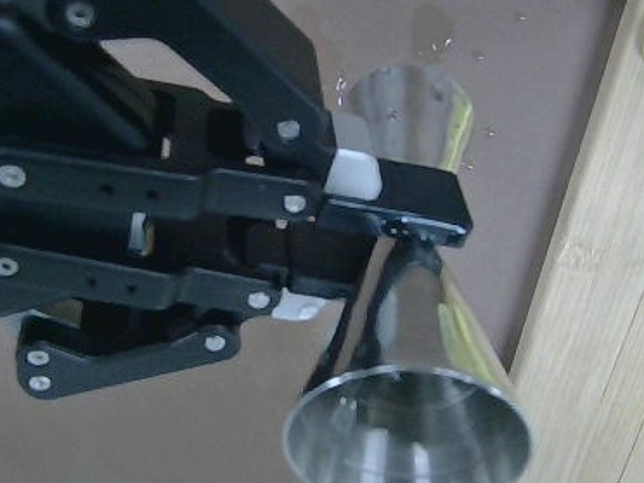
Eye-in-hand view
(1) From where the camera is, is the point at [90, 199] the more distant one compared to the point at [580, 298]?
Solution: No
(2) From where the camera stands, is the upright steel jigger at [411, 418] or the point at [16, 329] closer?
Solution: I'd say the upright steel jigger at [411, 418].
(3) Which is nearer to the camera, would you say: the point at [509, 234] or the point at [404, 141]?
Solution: Should be the point at [404, 141].
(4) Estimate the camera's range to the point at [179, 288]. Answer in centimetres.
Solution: I'd say 19 cm.
